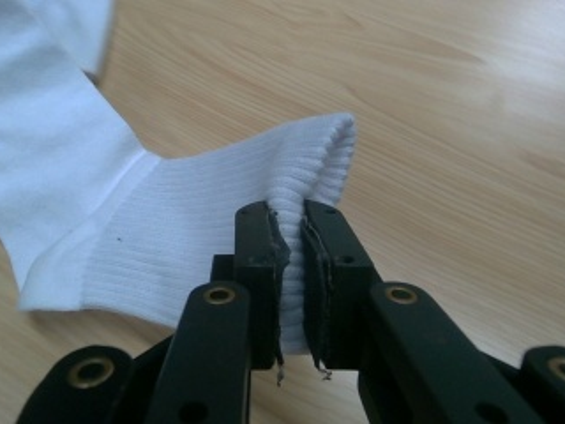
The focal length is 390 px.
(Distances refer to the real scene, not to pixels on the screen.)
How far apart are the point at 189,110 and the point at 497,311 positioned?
0.583 ft

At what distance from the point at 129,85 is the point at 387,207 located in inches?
6.53

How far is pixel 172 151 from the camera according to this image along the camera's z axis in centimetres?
20.2

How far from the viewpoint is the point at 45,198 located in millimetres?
174

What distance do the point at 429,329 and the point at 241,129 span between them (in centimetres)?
16.4

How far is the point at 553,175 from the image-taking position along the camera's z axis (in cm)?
18.6

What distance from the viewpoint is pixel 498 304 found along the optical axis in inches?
6.32

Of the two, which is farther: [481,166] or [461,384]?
[481,166]

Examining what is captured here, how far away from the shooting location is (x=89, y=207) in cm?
17.2

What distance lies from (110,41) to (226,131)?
116 millimetres

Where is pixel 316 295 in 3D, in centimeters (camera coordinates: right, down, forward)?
(0.7, 1.8, 8.1)

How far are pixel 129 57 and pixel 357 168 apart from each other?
162mm

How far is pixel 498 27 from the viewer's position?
0.233m

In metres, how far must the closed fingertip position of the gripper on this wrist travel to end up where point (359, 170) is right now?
0.091

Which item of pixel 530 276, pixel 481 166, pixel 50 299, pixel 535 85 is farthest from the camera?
pixel 535 85

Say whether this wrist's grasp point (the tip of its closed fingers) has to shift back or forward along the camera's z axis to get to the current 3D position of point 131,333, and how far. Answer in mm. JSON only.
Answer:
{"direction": "forward", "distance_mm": 46}

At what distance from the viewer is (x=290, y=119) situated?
20.8cm

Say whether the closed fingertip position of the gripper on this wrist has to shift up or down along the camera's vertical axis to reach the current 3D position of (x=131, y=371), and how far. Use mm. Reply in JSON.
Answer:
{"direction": "down", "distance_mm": 17}

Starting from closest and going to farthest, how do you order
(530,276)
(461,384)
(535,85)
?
(461,384) < (530,276) < (535,85)

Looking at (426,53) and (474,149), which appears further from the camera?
(426,53)

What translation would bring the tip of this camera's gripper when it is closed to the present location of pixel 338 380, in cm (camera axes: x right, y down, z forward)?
(2.1, 5.8, 3.6)

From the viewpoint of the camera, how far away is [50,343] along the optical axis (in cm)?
15.8

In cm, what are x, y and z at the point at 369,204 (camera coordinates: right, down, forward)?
(4.0, -0.4, 18.3)

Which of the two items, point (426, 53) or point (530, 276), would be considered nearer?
point (530, 276)

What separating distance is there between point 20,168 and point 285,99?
14.1cm

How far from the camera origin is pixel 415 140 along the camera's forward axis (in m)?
0.199

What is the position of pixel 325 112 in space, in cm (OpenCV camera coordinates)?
(2.3, -5.4, 20.9)
